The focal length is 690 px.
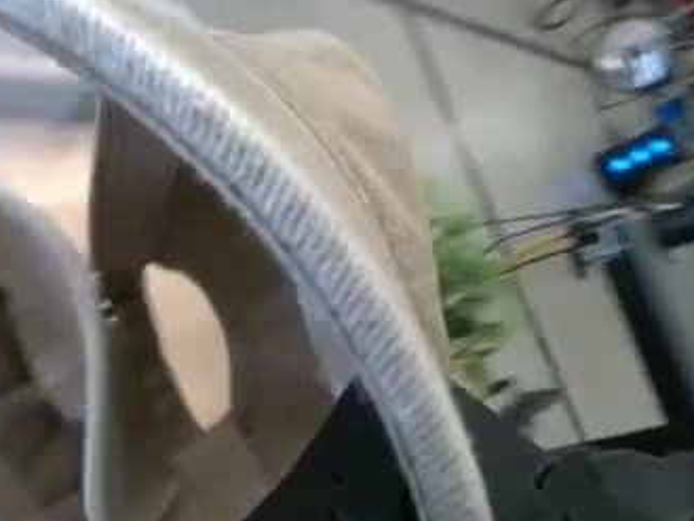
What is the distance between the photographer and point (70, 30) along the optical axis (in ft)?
0.222

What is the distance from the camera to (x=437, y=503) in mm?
67

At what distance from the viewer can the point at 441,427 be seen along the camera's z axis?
67 mm

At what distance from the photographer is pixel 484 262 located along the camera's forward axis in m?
0.586

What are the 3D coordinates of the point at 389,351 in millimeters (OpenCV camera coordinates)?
(4, 9, 67)

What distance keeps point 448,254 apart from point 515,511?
49.7 centimetres

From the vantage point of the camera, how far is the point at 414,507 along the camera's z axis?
0.223ft

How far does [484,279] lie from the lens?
1.875 feet

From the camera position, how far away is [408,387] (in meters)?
0.067

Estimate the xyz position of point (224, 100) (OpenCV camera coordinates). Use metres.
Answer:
(-0.012, -0.015, 0.067)

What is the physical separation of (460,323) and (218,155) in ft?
1.529

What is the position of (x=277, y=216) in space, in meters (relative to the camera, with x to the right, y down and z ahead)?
(-0.007, -0.004, 0.066)

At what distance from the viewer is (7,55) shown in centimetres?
37.1

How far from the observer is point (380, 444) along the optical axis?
0.078 meters

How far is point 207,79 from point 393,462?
0.144ft

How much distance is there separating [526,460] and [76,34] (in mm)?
64

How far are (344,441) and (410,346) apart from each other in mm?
18
